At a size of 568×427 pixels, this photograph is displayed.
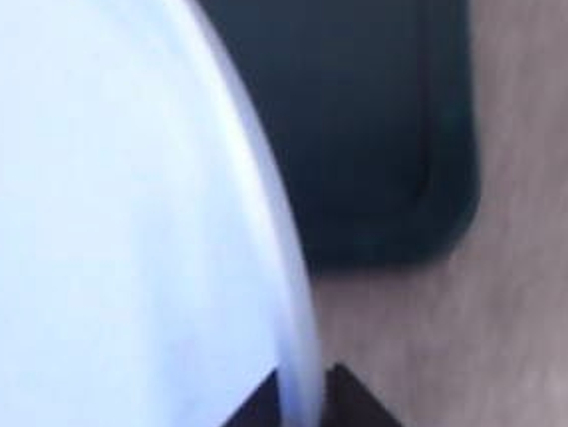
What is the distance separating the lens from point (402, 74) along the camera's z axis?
25.4cm

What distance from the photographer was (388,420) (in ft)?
0.345

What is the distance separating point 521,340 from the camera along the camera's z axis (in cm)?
23.3

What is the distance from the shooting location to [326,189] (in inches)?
10.08

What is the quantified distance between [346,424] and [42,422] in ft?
0.272

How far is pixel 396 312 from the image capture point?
0.807 ft

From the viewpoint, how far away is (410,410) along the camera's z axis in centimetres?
24.0

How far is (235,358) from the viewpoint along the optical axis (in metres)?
0.135

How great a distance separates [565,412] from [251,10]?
5.80 inches

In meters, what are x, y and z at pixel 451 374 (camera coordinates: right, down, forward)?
(0.044, 0.042, 0.238)

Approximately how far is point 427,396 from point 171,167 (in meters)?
0.125

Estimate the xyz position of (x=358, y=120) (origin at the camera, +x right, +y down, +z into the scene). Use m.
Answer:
(0.021, -0.027, 0.256)

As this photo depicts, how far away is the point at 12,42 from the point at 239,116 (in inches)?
3.14

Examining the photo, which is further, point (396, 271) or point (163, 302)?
point (396, 271)

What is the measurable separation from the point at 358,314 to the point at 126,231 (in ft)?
0.368

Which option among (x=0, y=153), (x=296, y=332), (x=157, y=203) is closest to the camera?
(x=296, y=332)

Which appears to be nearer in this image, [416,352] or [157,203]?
[157,203]

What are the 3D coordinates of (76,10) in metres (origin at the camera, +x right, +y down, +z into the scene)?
(-0.035, -0.034, 0.151)

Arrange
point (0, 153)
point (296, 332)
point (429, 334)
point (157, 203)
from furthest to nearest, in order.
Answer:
point (429, 334) > point (0, 153) > point (157, 203) > point (296, 332)

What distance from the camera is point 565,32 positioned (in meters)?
0.245

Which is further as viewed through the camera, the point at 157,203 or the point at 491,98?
the point at 491,98

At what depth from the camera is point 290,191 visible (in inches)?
10.25
